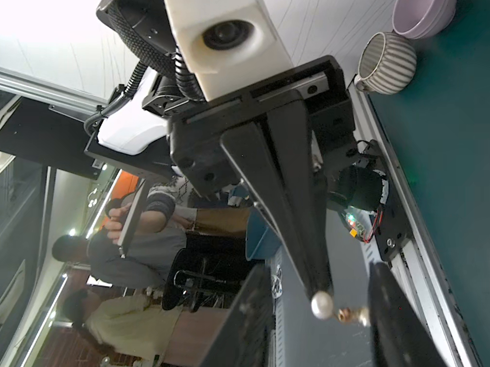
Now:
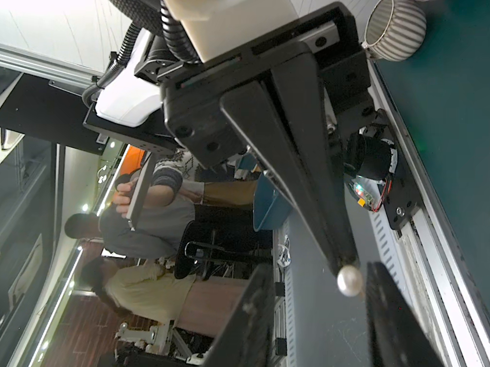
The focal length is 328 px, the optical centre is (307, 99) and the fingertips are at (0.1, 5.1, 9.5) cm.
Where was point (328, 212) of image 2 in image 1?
[308, 244]
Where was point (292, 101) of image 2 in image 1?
[283, 143]
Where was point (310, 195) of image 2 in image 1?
[293, 228]
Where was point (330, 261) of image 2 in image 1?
[307, 288]
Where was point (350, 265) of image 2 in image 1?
[323, 291]
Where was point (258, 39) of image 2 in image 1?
[258, 84]
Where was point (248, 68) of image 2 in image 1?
[247, 110]
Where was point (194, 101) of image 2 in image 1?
[197, 136]
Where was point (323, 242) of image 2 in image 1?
[302, 271]
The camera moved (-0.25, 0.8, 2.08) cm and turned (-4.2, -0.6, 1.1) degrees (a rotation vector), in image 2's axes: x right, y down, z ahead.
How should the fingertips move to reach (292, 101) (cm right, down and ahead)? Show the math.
Match in image 1: (283, 143)
Lens distortion: small, but non-square pixels can throw off triangulation
Depth ≈ 12.8 cm
Right of the camera = (x − centre x) × depth ÷ focal length = (292 − 307) × 12.8 ÷ 328 = -0.6 cm
Down from the camera = (y − centre y) × depth ÷ focal length = (101 − 99) × 12.8 ÷ 328 = 0.1 cm
From the fingertips = (right, down, depth) − fingertips = (-0.6, 0.1, 12.8) − (0.1, 5.1, 9.5) = (-0.7, -5.0, 3.3) cm
If I closed now, would that point be between the fingertips? no
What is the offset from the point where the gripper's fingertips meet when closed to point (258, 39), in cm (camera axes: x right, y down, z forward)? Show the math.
Match in image 1: (258, 84)
Lens distortion: small, but non-square pixels can throw off triangulation
Depth ≈ 14.4 cm
Right of the camera = (x − centre x) × depth ÷ focal length = (258 − 307) × 14.4 ÷ 328 = -2.2 cm
Down from the camera = (y − centre y) × depth ÷ focal length = (39 − 99) × 14.4 ÷ 328 = -2.6 cm
From the fingertips = (right, down, depth) − fingertips = (-2.2, -2.6, 14.4) − (0.1, 5.1, 9.5) = (-2.3, -7.7, 4.9) cm
If I closed now, would that point be between the fingertips? no
